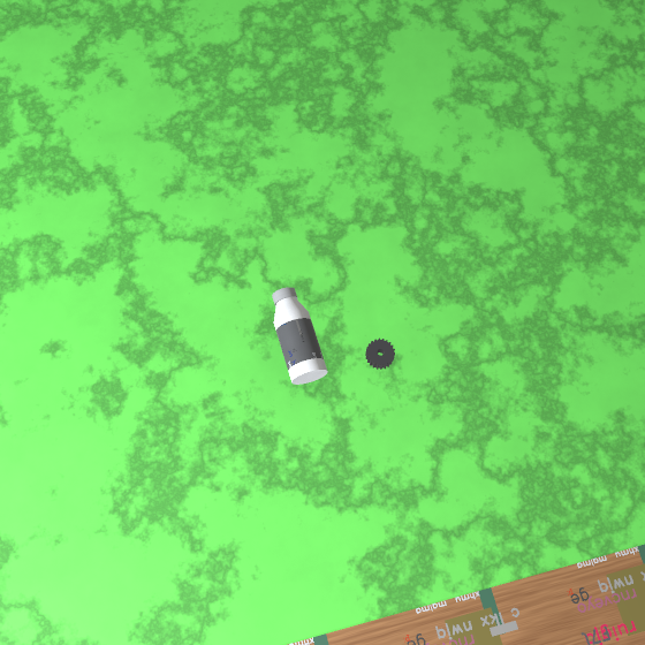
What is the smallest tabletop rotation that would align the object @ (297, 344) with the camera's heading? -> 19°
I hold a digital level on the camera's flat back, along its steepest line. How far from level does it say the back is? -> 20°
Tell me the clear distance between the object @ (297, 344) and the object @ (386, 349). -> 5.4 cm
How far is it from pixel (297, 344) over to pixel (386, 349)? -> 11.4 cm
